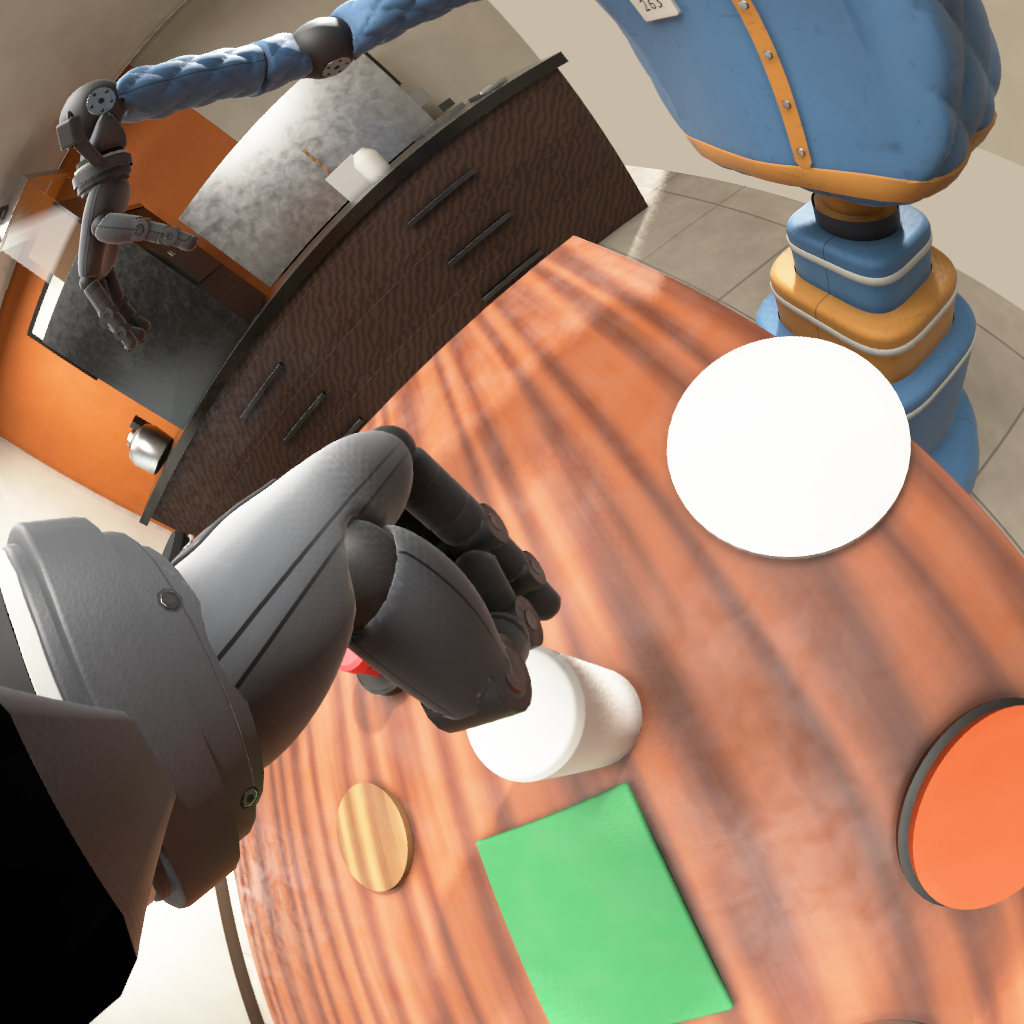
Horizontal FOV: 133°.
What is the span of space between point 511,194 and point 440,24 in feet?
4.527

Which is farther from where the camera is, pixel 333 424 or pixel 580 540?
pixel 333 424

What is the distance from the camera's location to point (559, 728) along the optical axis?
0.184 m

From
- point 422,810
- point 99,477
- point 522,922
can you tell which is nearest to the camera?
point 522,922

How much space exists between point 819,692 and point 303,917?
57.1cm

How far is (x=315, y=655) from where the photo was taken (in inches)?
2.49

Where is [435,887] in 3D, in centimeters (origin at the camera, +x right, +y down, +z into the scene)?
(-6.2, 30.5, 26.2)

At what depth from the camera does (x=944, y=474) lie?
0.585ft

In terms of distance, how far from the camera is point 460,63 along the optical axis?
153.1 cm

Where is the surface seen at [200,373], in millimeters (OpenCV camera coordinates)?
(-1545, -687, 1724)

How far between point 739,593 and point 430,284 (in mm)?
1935

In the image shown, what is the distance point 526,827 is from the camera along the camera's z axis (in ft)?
0.804

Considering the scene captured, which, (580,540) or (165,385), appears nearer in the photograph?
(580,540)

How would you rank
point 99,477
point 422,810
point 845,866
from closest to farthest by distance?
point 845,866 < point 422,810 < point 99,477

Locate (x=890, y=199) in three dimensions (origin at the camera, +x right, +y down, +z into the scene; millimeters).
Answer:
(332, -274, 210)

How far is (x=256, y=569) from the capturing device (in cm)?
6.1

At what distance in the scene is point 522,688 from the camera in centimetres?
10.7

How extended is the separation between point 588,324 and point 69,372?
3464 mm

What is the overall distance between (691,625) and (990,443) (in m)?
1.110

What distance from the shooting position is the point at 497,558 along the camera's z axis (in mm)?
157

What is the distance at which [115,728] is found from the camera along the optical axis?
0.021 metres

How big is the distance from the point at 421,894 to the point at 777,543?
38.3 centimetres
